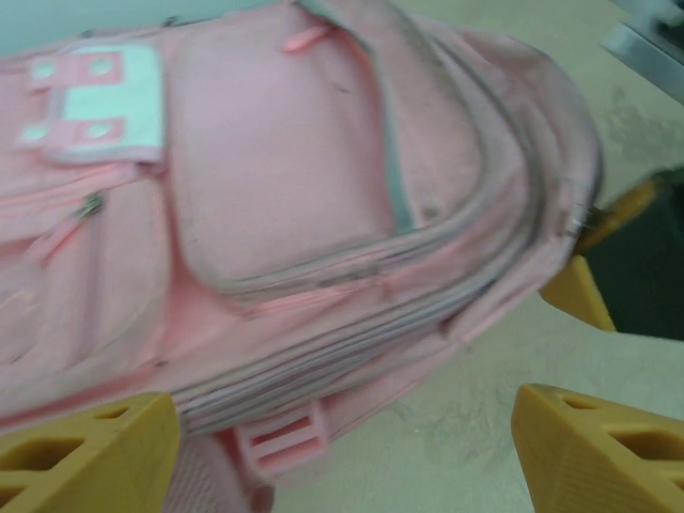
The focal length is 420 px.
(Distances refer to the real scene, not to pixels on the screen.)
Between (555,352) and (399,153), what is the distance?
183 millimetres

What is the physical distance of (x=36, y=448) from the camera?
72 mm

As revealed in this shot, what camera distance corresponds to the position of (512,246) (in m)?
0.178

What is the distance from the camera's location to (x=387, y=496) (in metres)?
0.232

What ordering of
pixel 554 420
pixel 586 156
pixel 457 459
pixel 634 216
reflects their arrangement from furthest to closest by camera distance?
pixel 457 459, pixel 586 156, pixel 634 216, pixel 554 420

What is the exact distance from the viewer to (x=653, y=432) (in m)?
0.071

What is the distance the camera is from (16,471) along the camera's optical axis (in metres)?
0.062

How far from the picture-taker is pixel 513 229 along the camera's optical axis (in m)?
0.183

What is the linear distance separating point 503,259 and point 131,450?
15.0 cm

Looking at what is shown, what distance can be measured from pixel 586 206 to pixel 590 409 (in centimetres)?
11.6

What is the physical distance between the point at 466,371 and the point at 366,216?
13.9 centimetres

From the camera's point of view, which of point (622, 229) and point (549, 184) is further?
point (549, 184)

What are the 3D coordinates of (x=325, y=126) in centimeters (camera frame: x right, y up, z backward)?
(-0.7, 7.2, -23.1)

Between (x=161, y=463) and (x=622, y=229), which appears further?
(x=622, y=229)

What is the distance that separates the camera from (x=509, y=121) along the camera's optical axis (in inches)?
8.41

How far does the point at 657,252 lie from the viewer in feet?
0.472

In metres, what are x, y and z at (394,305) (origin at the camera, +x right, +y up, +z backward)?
(0.023, -0.020, -0.173)

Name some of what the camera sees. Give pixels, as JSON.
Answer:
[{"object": "pink buckle", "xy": [279, 440]}]
